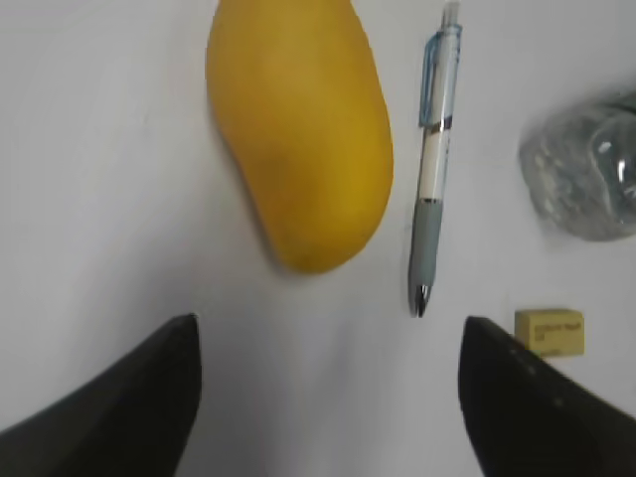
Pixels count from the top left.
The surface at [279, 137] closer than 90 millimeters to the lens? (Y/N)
N
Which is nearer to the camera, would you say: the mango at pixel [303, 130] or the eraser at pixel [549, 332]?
The mango
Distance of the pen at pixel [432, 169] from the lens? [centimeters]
Around 22.8 centimeters
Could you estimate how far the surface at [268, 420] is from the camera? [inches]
Around 8.6 inches
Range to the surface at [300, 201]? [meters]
Around 0.174 meters
